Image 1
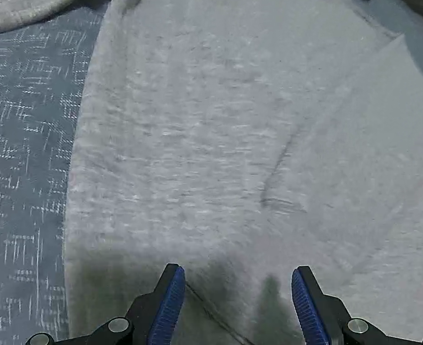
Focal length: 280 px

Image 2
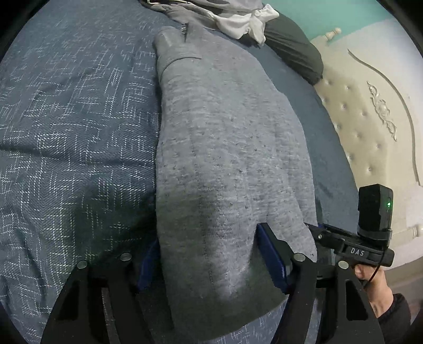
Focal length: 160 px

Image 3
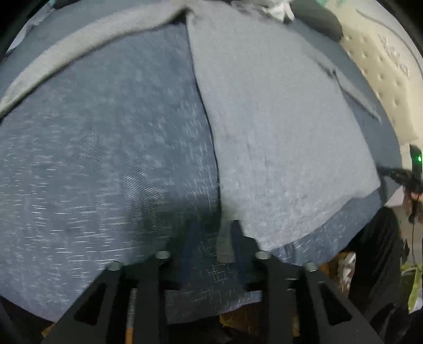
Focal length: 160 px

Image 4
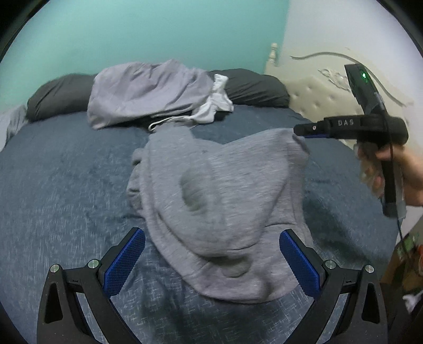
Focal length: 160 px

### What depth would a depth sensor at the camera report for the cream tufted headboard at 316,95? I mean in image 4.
0.826 m

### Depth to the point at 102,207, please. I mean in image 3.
0.132 m

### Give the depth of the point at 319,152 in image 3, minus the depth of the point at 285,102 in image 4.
-0.802 m

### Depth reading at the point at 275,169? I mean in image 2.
0.140 m

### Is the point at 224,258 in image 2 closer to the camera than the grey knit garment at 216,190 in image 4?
yes

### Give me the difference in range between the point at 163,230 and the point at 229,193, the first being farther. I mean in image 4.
0.038 m

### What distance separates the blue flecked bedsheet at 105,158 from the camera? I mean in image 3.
0.146 m

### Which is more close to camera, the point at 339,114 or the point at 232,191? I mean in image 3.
the point at 232,191

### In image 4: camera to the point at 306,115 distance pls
0.956 m

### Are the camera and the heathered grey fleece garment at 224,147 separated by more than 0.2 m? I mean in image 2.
no

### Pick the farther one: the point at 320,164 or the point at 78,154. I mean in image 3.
the point at 320,164

